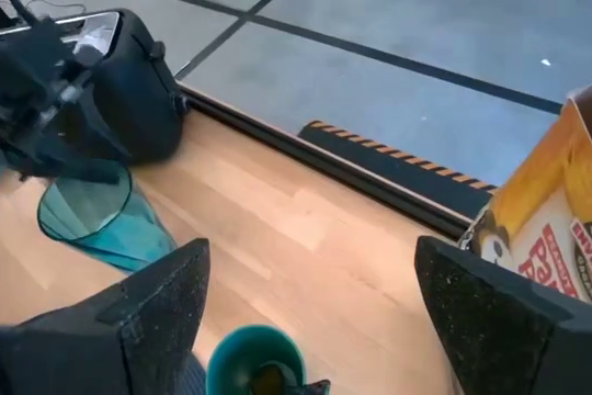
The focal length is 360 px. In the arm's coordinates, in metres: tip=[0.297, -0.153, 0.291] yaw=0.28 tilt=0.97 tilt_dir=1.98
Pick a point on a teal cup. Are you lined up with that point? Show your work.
Teal cup: pixel (257, 347)
Going straight down, the gripper lands at: (342, 380)
Offset right in the image ≈ -0.073 m
Offset up in the image ≈ 0.020 m
Image right, in the arm's axes = (cos(yaw), sin(yaw)) = (cos(0.28), sin(0.28)) = (0.961, 0.276)
Image up, in the arm's axes = (-sin(yaw), cos(yaw)) = (-0.276, 0.961)
Move = offset right · image right + offset up · image up = -0.073 · (0.961, 0.276) + 0.020 · (-0.276, 0.961) = (-0.076, -0.001) m
New position = tip + move = (0.297, -0.153) + (-0.076, -0.001) = (0.221, -0.154) m
Distance to move = √((-0.076)² + (-0.001)²) = 0.076 m
Lined up (within 0.02 m)? 0.076 ≥ 0.02, so no
